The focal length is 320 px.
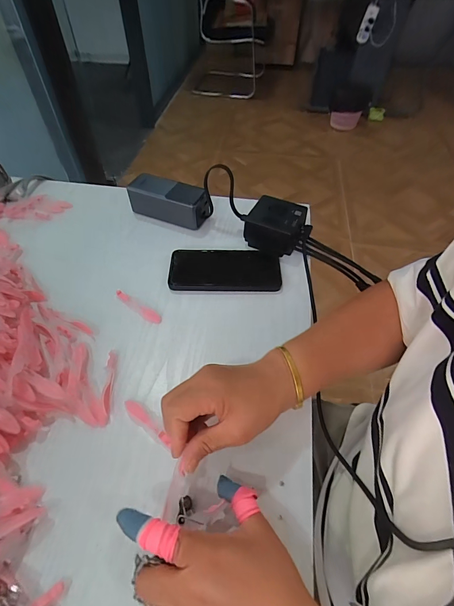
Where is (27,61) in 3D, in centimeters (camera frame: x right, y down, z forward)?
(-68.6, -83.3, 111.8)

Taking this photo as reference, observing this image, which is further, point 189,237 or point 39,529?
point 189,237

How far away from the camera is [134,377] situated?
0.369 m

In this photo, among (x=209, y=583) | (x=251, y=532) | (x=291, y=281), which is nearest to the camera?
(x=209, y=583)

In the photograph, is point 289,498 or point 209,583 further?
point 289,498

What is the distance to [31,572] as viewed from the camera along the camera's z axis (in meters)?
0.266

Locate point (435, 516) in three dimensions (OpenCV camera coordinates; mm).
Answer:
(135, 138, 210)

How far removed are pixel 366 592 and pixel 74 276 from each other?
56.4 cm

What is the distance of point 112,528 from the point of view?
0.283m

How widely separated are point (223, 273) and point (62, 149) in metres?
1.319

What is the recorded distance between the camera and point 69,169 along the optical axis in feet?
4.900

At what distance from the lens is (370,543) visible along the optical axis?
277 millimetres

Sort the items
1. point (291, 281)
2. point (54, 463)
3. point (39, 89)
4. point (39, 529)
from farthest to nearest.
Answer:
point (39, 89) > point (291, 281) > point (54, 463) > point (39, 529)

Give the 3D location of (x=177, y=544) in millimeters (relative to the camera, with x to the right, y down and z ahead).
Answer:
(-34, 169, 227)

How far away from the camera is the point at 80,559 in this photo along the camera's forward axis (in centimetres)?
27.1

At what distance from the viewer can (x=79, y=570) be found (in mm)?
267

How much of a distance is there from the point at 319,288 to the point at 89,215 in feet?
3.647

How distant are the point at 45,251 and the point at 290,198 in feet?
6.482

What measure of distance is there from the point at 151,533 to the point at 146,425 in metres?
0.115

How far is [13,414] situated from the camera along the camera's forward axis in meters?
0.322

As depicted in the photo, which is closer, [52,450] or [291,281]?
[52,450]

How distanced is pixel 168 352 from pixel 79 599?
229 mm

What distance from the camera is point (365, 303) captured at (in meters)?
0.358
